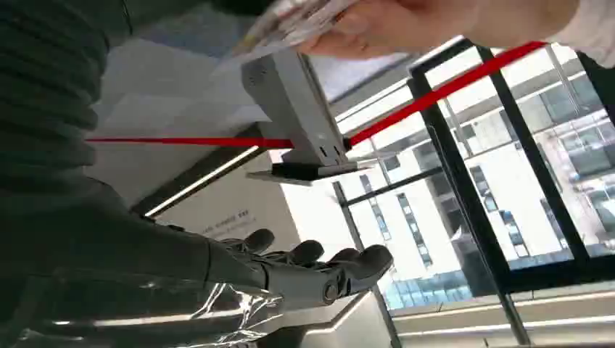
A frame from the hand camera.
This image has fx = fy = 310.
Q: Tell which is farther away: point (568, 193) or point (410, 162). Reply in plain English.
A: Looking at point (568, 193) and point (410, 162), the one further back is point (410, 162).
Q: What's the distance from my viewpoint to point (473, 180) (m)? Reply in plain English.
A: Along the camera's viewing axis, point (473, 180) is 3.07 metres out.
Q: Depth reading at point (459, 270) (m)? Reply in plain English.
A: The camera depth at point (459, 270) is 3.28 metres.
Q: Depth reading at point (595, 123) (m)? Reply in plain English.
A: Point (595, 123) lies at roughly 2.71 metres from the camera.
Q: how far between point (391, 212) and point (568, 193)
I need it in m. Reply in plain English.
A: Taking depth into account, point (391, 212) and point (568, 193) are 1.66 metres apart.
